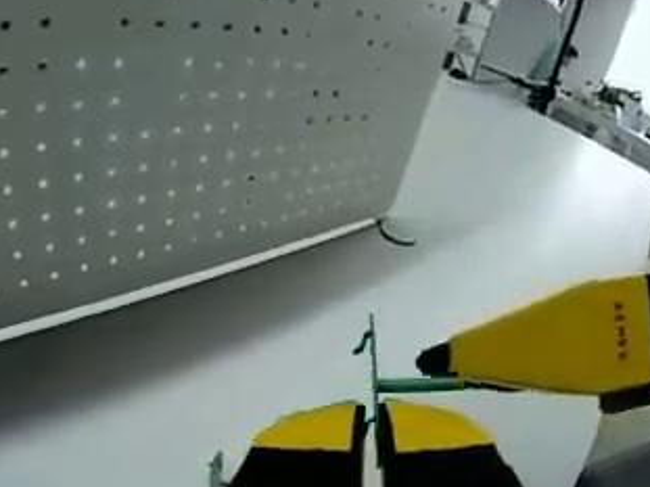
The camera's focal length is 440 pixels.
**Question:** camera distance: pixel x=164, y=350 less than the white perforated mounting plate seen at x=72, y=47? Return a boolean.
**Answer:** false

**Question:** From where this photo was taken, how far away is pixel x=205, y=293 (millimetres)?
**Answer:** It's about 394 mm away.

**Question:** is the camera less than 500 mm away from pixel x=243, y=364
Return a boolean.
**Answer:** true

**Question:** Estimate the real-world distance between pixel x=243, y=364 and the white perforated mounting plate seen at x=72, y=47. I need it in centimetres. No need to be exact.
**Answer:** 26 cm or so.

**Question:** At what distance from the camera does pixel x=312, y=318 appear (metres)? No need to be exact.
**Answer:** Its depth is about 0.40 m.

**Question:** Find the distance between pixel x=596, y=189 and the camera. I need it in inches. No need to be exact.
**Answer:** 39 in or so.

